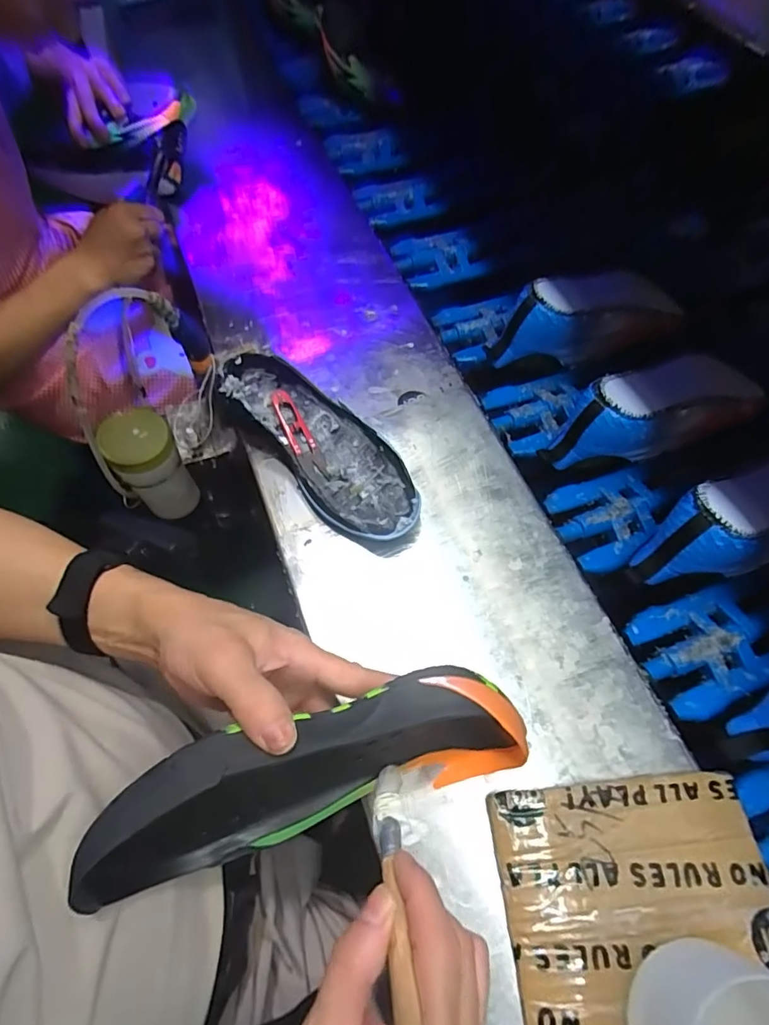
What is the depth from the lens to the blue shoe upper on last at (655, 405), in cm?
50.5
